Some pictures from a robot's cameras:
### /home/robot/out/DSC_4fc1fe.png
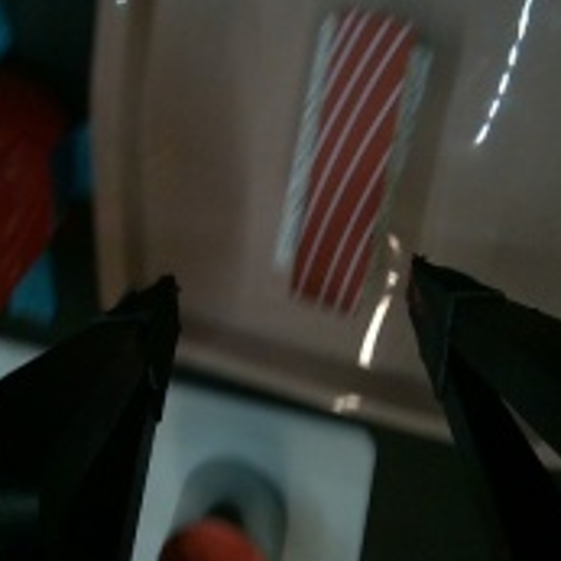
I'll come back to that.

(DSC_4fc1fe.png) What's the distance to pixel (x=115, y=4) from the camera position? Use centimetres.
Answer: About 19.2 cm.
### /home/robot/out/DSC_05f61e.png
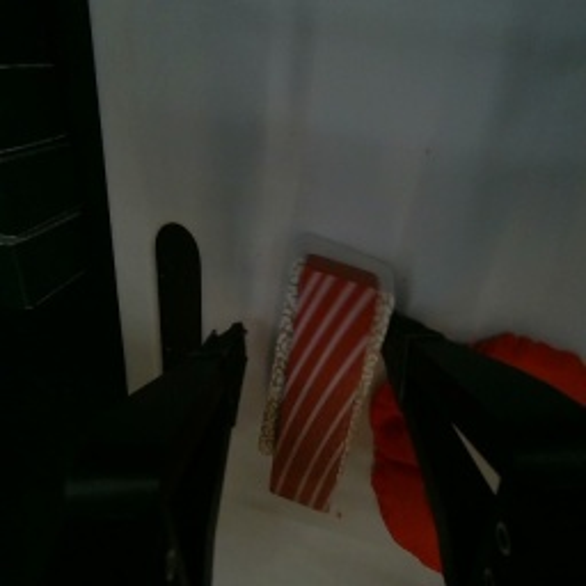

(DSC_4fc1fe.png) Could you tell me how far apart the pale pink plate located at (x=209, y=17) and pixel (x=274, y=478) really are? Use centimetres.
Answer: About 16.2 cm.
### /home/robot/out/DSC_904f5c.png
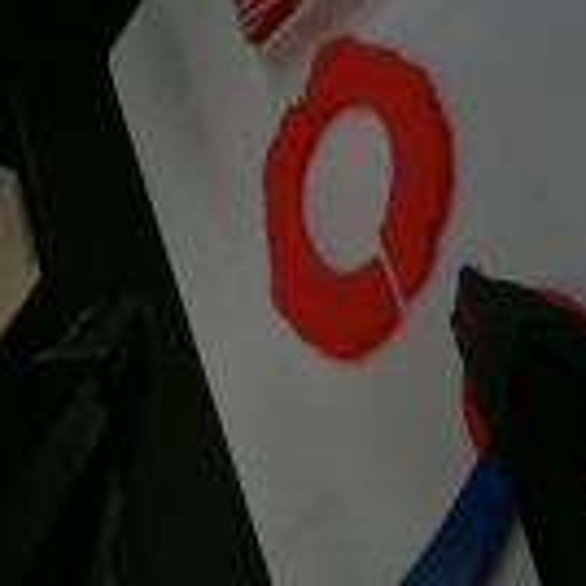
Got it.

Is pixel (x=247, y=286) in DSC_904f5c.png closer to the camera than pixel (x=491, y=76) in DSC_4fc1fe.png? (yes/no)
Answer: No.
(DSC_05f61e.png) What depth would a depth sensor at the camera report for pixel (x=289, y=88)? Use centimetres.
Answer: About 14.5 cm.
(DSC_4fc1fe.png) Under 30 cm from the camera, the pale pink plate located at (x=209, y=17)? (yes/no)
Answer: Yes.
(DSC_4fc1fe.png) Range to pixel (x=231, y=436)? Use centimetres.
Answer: About 25.0 cm.
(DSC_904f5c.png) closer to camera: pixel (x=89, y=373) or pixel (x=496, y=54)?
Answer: Pixel (x=89, y=373).
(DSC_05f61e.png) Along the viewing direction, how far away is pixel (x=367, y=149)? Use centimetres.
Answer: About 14.4 cm.
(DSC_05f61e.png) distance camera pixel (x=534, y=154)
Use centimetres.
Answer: About 13.1 cm.
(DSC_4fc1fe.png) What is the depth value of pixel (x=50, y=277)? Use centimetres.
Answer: About 23.7 cm.
